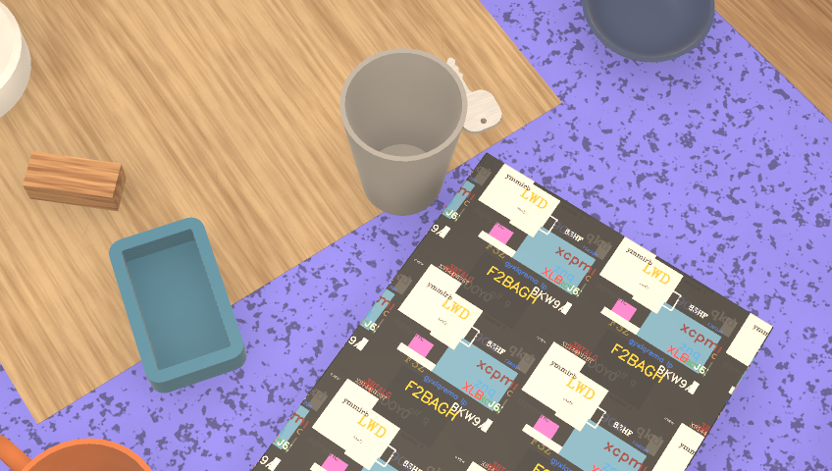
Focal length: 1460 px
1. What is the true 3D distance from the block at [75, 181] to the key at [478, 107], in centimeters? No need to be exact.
I'd say 26 centimeters.
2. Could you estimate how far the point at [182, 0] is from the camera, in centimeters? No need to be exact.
It's about 97 centimeters away.
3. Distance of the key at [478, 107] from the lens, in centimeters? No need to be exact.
About 94 centimeters from the camera.
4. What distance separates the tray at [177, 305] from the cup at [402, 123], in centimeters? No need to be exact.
Approximately 18 centimeters.
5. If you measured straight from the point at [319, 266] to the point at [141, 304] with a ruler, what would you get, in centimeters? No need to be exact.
That's roughly 11 centimeters.
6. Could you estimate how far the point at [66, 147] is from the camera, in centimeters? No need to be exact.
Depth: 93 centimeters.
